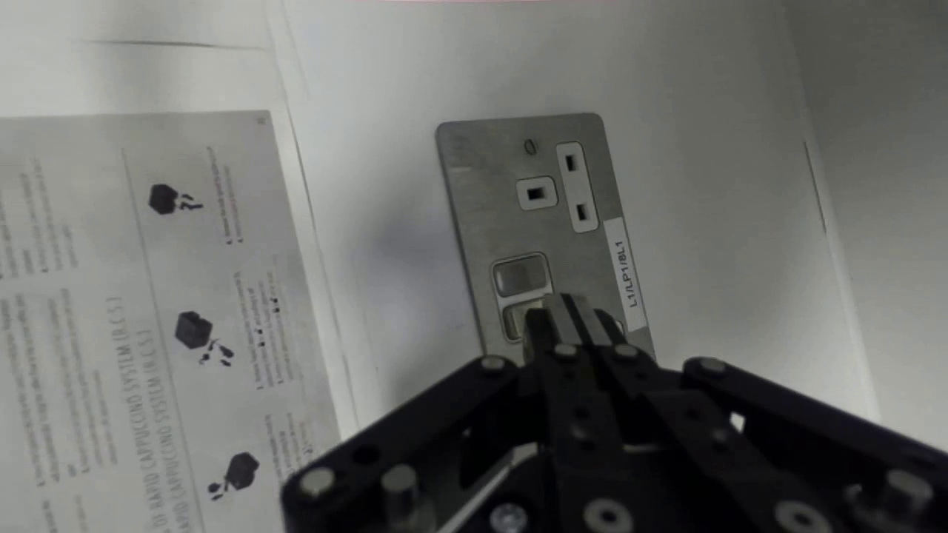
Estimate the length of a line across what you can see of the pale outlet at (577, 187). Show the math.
Real size ~ 4.0 cm
Edges: (567, 143), (587, 231)
Apparent size = sqrt((587 - 567)**2 + (231 - 143)**2) = 90 px
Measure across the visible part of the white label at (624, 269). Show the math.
Real size ~ 5.2 cm
Edges: (613, 218), (637, 329)
Apparent size = sqrt((637 - 613)**2 + (329 - 218)**2) = 114 px
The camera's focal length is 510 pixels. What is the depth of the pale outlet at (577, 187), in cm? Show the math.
Depth = focal length * real size / apparent size = 510 * 4.0 / 90 = 22.7 cm
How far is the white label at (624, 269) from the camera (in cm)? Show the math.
Depth = focal length * real size / apparent size = 510 * 5.2 / 114 = 23.3 cm
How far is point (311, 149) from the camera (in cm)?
17.5
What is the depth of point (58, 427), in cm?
13.4
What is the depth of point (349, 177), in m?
0.18
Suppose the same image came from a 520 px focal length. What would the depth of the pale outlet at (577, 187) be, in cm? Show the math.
Depth = focal length * real size / apparent size = 520 * 4.0 / 90 = 23.1 cm
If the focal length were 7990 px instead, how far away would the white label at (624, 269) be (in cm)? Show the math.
Depth = focal length * real size / apparent size = 7990 * 5.2 / 114 = 364.5 cm
